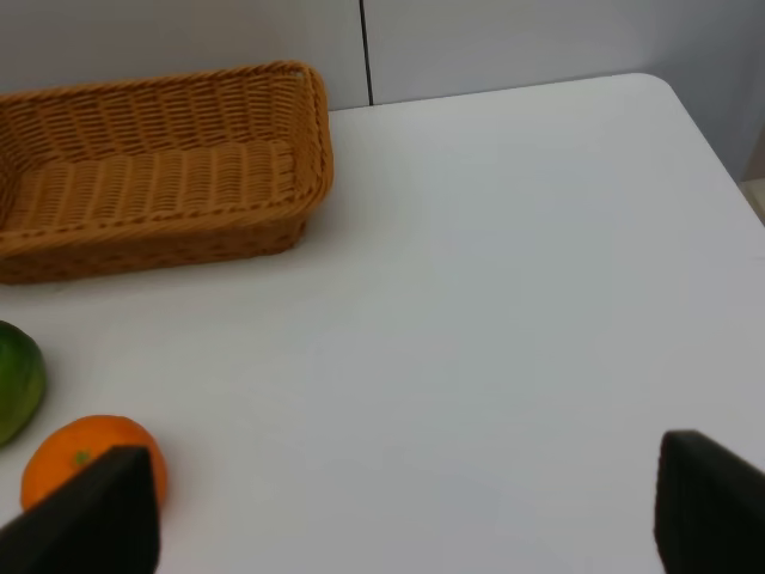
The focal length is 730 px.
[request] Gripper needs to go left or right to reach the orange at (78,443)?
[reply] Left, judging by the image.
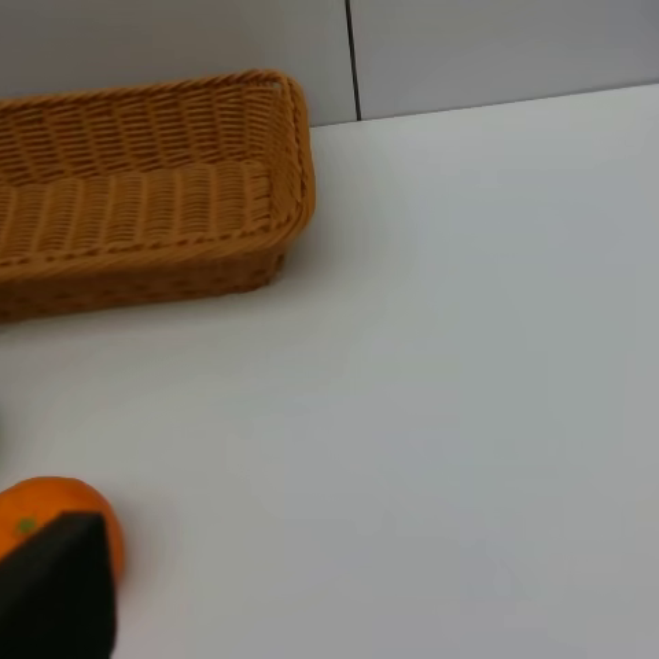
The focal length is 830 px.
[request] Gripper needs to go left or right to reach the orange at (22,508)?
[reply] Left, judging by the image.
